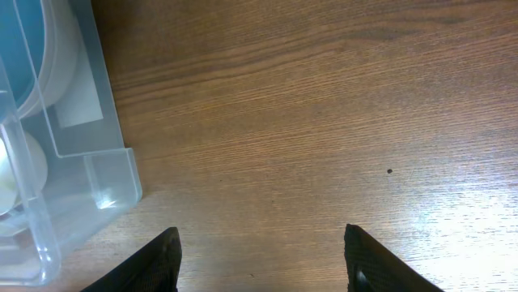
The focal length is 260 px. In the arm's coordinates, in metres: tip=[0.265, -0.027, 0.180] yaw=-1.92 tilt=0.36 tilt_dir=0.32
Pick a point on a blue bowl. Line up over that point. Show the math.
Blue bowl: at (13, 52)
Going straight down, the gripper lands at: (298, 152)
Offset right in the picture: about -0.272 m
Offset up in the picture: about 0.098 m
Picture right, in the arm's axes = (cos(yaw), sin(yaw)) = (cos(-1.92), sin(-1.92)) = (-0.342, -0.940)
Picture up, in the arm's axes = (-sin(yaw), cos(yaw)) = (0.940, -0.342)
Move = offset right * picture right + offset up * picture up = -0.272 * (-0.342, -0.940) + 0.098 * (0.940, -0.342) = (0.185, 0.222) m
Goal = tip + move = (0.265, -0.027) + (0.185, 0.222) = (0.450, 0.195) m
Length of the move = sqrt(0.185^2 + 0.222^2) = 0.289 m
Lined up already (within 0.02 m)? 0.289 >= 0.02, so no
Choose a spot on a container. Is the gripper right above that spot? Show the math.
Container: at (70, 187)
Going straight down, the gripper lands at: (298, 152)
Offset right in the picture: about -0.264 m
Offset up in the picture: about -0.049 m
Picture right, in the arm's axes = (cos(yaw), sin(yaw)) = (cos(-1.92), sin(-1.92)) = (-0.342, -0.940)
Picture up, in the arm's axes = (-sin(yaw), cos(yaw)) = (0.940, -0.342)
Move = offset right * picture right + offset up * picture up = -0.264 * (-0.342, -0.940) + (-0.049) * (0.940, -0.342) = (0.044, 0.265) m
Goal = tip + move = (0.265, -0.027) + (0.044, 0.265) = (0.309, 0.238) m
Length of the move = sqrt(0.044^2 + 0.265^2) = 0.269 m
Lined up (within 0.02 m)? 0.269 >= 0.02, so no
